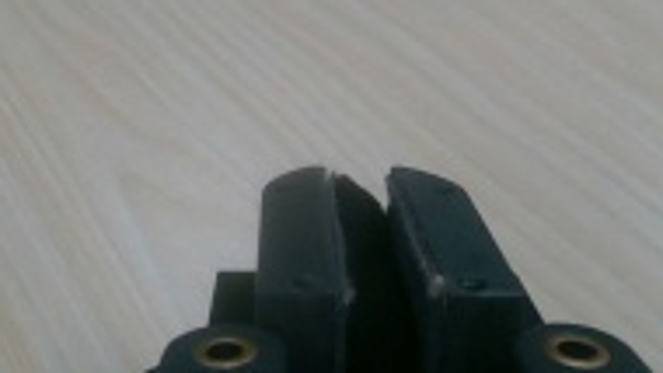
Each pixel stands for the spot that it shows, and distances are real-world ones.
A straight line from pixel x=12, y=64 to pixel x=535, y=357 would be 269 millimeters long.
A straight line from pixel x=347, y=50 to pixel x=204, y=291 would be 118 millimeters long.
A straight line from pixel x=626, y=85 to pixel x=462, y=214 would be 219 millimeters long.
